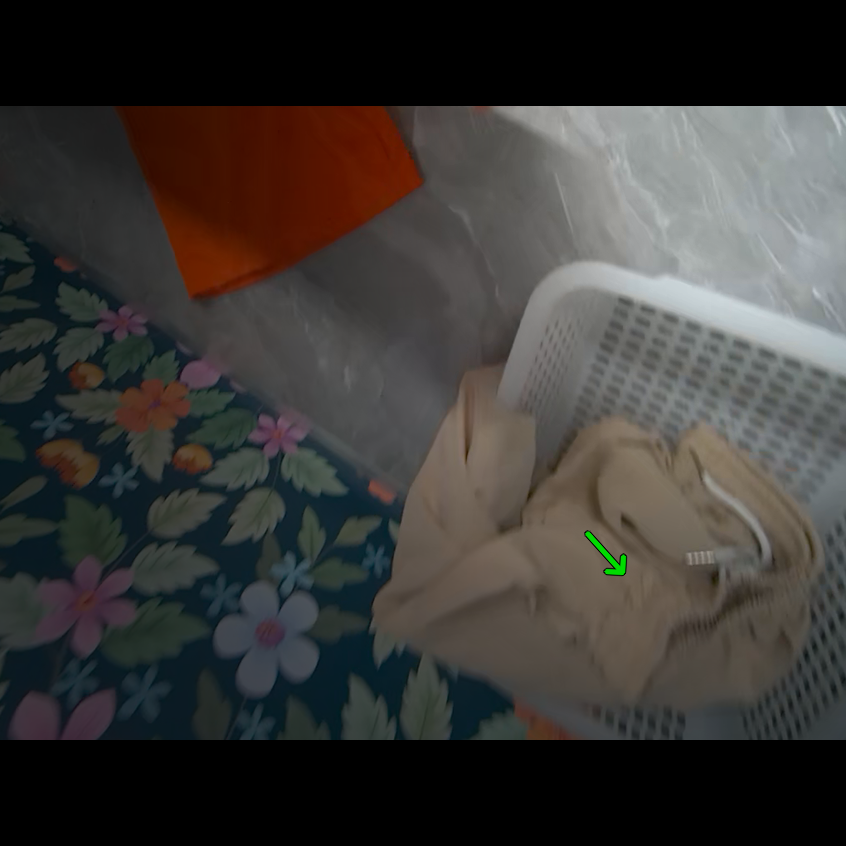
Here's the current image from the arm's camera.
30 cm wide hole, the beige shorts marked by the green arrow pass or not yes
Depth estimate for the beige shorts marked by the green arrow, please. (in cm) That's 41.5 cm.
